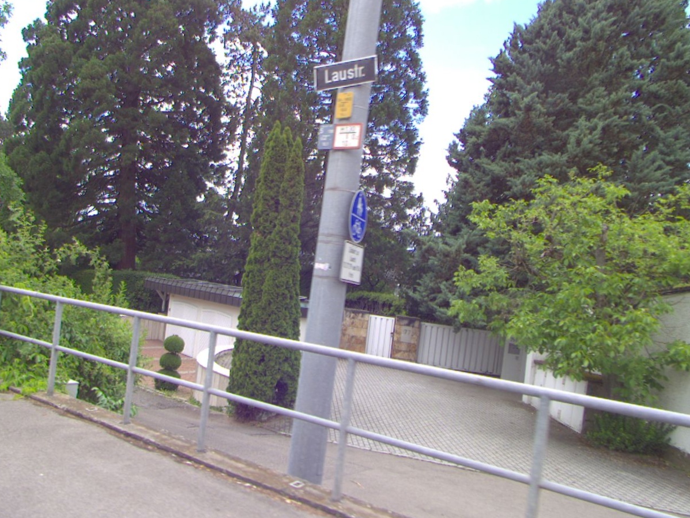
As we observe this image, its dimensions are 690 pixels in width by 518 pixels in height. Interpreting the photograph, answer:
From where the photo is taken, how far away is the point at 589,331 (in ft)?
34.4

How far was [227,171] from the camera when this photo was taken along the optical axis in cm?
2969

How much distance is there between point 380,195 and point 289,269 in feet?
60.2

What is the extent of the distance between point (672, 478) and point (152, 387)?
12625 mm

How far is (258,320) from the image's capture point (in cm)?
1134

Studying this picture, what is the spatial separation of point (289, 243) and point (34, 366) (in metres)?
5.79

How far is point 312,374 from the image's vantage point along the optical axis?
456cm

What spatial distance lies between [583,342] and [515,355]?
30.7 ft

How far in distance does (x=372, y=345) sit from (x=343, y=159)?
16373 millimetres

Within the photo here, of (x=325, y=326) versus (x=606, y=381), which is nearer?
(x=325, y=326)

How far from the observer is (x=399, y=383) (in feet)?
54.3

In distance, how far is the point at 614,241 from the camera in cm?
1166

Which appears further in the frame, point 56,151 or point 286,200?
point 56,151

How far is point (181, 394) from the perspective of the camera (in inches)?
601

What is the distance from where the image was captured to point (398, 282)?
2819 centimetres

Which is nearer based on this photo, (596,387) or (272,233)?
(272,233)

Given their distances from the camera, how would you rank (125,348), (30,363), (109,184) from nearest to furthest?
(30,363), (125,348), (109,184)

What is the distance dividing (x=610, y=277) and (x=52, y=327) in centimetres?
923

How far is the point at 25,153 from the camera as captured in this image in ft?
91.9

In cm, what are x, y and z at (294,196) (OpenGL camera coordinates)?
(-103, 121, -1149)

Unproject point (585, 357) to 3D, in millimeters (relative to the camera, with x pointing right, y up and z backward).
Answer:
(4257, -1711, -10429)

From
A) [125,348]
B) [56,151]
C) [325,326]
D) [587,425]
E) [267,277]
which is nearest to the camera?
[325,326]

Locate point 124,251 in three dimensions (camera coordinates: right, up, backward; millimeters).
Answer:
(-13243, 482, -33259)
